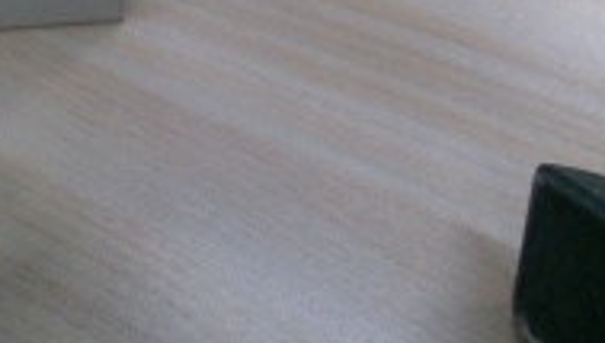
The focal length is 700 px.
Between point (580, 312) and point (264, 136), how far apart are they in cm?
5.7

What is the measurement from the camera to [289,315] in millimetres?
108

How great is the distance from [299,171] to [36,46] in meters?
0.054

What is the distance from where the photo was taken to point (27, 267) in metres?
0.105

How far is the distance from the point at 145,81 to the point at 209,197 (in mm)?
26

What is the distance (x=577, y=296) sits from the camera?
86 millimetres

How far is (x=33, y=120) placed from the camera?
11.7cm

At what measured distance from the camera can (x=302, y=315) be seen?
109mm

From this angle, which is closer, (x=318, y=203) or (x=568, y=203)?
(x=568, y=203)

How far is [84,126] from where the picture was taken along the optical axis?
0.387ft

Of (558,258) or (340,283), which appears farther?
(340,283)

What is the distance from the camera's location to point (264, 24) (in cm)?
13.3

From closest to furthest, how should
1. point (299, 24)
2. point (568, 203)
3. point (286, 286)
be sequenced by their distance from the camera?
point (568, 203)
point (286, 286)
point (299, 24)

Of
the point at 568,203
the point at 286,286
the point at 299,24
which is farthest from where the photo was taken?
the point at 299,24

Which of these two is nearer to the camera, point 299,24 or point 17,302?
point 17,302

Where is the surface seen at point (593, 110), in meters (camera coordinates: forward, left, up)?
(0.134, -0.051, 0.011)

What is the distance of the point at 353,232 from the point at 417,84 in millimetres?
32

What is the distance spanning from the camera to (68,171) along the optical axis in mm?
114

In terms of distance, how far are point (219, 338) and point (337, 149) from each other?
0.039 m

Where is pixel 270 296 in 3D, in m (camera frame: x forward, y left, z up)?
(0.109, 0.005, -0.019)

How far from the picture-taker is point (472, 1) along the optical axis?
14.2cm

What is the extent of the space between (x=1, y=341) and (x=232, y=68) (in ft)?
0.203

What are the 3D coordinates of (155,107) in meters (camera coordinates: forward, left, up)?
(0.122, 0.026, 0.011)
